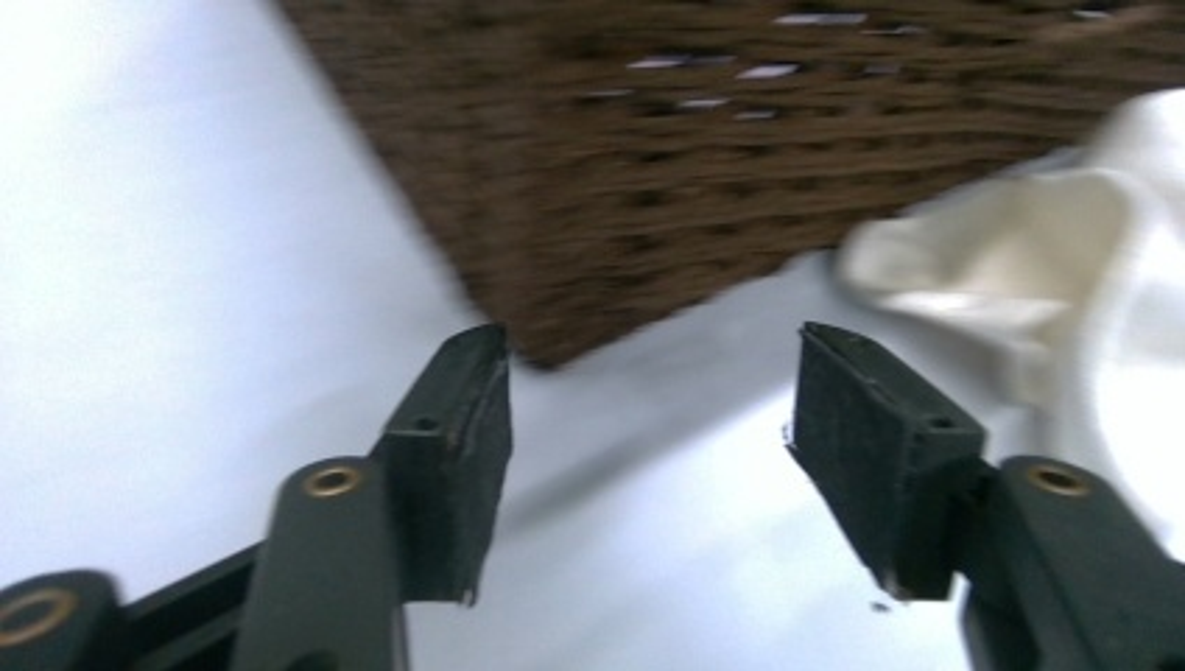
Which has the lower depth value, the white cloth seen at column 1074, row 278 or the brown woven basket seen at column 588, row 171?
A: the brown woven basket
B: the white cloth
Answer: A
